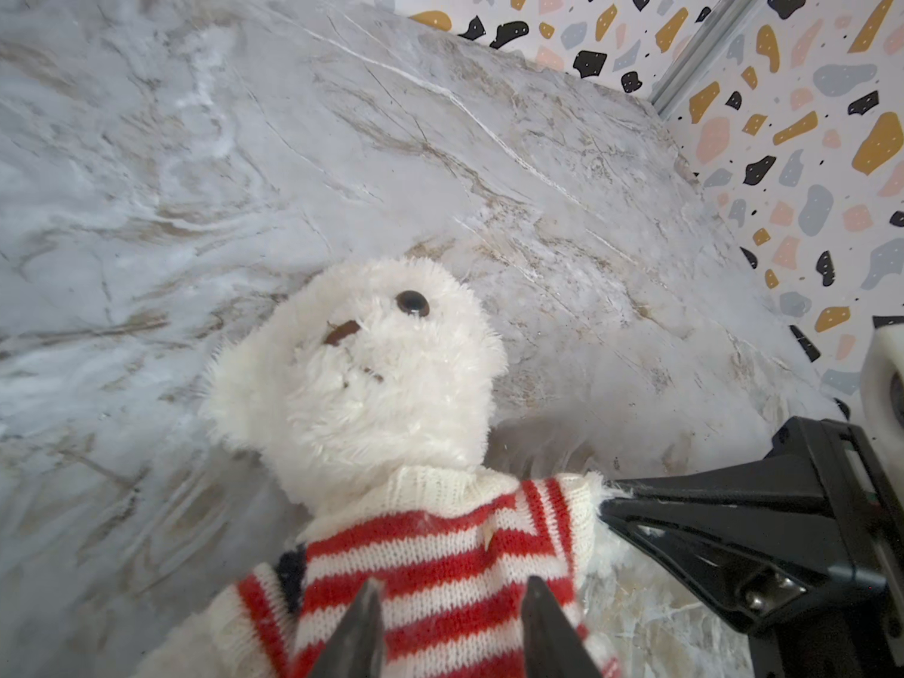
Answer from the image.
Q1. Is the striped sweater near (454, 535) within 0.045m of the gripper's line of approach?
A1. Yes.

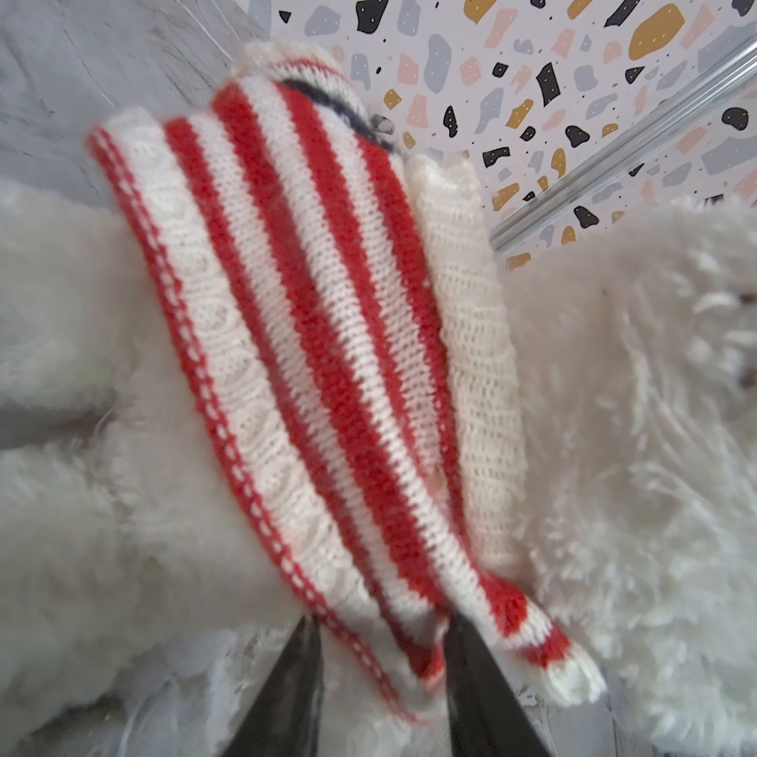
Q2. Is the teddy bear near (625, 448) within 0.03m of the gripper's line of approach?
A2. No.

